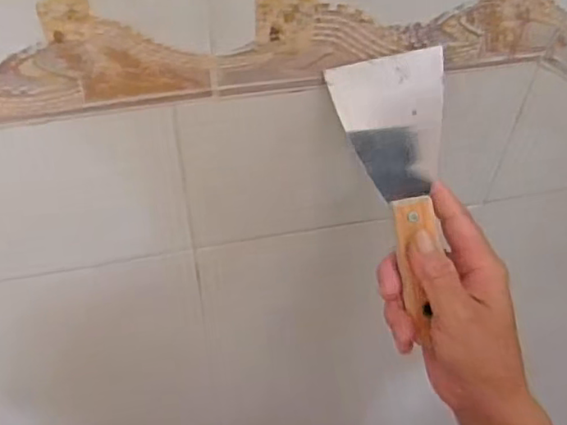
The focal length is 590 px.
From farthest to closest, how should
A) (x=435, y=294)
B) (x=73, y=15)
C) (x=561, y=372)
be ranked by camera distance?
(x=561, y=372)
(x=435, y=294)
(x=73, y=15)

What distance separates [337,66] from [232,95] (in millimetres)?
68

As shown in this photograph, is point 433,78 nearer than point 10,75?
No

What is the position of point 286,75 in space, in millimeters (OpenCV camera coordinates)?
(2, -85, 362)

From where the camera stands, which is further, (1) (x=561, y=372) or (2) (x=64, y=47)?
(1) (x=561, y=372)

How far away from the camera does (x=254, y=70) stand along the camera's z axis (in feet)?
1.163

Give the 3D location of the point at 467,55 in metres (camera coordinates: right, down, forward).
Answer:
(0.119, -0.102, 0.381)

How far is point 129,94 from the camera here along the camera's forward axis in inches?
13.76

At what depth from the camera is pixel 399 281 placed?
1.202 feet

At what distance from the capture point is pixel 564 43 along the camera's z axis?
394mm

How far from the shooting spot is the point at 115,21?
312mm

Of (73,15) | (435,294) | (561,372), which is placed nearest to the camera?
(73,15)

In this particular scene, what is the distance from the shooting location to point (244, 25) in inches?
13.06

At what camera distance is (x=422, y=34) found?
0.362 meters

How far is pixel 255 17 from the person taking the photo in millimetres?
330

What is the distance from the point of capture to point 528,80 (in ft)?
1.351

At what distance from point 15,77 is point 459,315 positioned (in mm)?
280

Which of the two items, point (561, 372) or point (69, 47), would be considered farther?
point (561, 372)

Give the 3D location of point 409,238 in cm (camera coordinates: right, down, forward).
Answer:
(7.7, 1.6, 35.6)

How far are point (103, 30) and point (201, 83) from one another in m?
0.064

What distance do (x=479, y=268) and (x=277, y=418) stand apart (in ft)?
2.643

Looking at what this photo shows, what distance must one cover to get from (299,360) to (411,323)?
2.298 feet

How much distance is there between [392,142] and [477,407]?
0.165m
